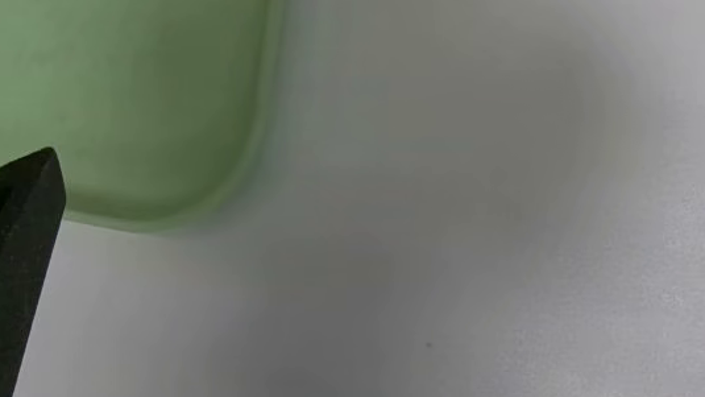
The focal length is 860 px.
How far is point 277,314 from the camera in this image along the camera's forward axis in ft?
0.742

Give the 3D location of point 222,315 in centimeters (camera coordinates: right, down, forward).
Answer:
(-3.6, 3.2, 22.9)

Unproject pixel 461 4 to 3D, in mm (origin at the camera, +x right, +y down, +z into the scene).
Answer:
(26, -47, 212)

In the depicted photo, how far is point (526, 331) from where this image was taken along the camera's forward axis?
0.214m

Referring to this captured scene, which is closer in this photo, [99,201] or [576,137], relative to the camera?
[576,137]

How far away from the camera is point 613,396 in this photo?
21.1 cm

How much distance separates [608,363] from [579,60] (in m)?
0.074

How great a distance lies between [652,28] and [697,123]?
25 millimetres

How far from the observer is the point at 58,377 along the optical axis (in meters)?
0.240

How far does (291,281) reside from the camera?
22.5 cm

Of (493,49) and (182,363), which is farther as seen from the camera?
(182,363)

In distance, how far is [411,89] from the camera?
0.216 meters

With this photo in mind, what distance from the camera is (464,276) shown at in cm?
21.6

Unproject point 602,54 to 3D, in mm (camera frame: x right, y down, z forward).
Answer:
(59, -34, 207)

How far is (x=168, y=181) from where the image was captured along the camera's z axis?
0.749 feet

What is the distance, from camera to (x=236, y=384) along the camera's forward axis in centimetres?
23.0

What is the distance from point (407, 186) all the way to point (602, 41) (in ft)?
0.190

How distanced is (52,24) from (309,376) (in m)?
0.119

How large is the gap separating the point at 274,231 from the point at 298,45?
0.049 m

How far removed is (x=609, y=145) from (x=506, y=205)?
0.092ft
